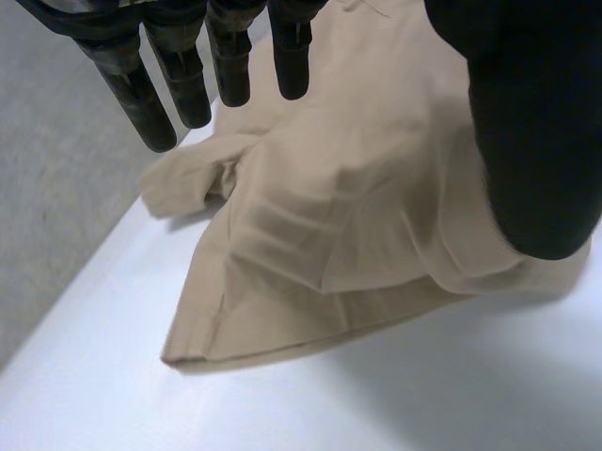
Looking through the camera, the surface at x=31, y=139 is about 0.590 m away.
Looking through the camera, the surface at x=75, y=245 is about 0.649 m away.
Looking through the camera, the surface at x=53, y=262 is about 0.632 m away.
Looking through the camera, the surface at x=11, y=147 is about 0.577 m away.
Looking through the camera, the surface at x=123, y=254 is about 0.570 m away.
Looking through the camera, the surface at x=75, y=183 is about 0.636 m away.
